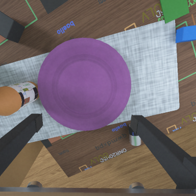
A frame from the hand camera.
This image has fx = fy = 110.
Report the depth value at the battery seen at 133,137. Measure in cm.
The depth is 34 cm.

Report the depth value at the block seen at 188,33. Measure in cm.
The depth is 29 cm.

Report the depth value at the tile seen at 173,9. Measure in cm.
The depth is 29 cm.

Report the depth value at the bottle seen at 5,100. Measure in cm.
The depth is 19 cm.

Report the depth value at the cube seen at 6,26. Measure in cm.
The depth is 23 cm.

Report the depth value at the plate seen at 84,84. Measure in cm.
The depth is 31 cm.

